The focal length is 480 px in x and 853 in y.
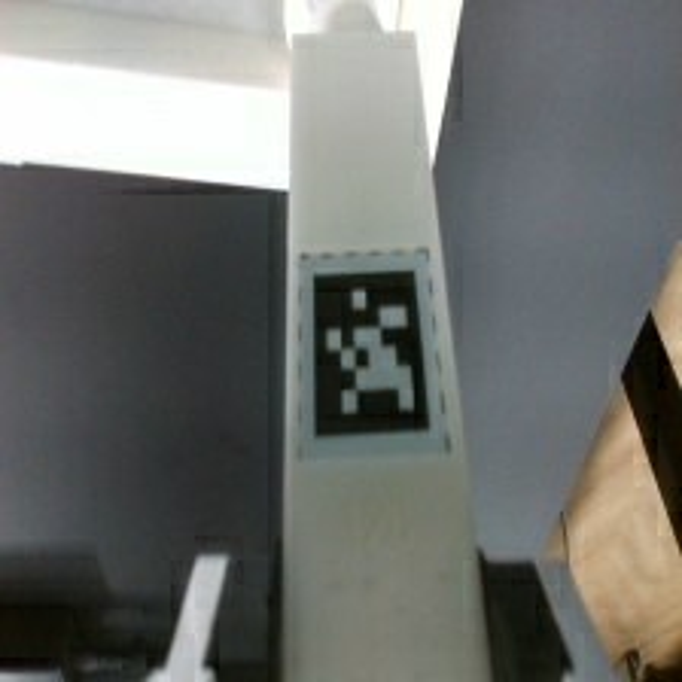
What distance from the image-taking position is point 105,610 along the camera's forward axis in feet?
1.320

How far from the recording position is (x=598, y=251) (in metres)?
0.277

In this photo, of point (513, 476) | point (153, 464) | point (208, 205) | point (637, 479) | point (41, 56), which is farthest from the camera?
point (637, 479)

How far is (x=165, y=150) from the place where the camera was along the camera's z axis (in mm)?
198

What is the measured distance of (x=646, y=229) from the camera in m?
0.273

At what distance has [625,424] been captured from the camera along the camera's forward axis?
170.9 cm

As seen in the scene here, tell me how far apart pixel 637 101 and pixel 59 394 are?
13.16 inches

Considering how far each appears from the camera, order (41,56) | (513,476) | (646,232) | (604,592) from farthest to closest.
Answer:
(604,592) → (513,476) → (646,232) → (41,56)

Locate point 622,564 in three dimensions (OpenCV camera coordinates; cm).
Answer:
(122.5, 57.1, 213.7)

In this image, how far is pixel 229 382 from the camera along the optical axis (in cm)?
30.0

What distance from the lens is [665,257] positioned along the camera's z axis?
11.17 inches

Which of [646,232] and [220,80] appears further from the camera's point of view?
[646,232]

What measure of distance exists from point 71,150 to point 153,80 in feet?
0.128

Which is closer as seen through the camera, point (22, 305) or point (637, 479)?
point (22, 305)

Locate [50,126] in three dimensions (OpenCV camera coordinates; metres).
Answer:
(-0.117, -0.047, 0.191)

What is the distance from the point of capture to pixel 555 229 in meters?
0.268

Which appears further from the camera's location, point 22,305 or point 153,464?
point 153,464

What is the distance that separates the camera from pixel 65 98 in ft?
0.613

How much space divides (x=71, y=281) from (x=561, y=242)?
0.885 ft

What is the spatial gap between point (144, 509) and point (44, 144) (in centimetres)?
19.4

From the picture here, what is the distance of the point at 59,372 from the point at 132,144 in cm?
13.5

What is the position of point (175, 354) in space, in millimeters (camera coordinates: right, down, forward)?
(-102, 6, 287)

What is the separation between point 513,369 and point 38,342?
0.943 feet
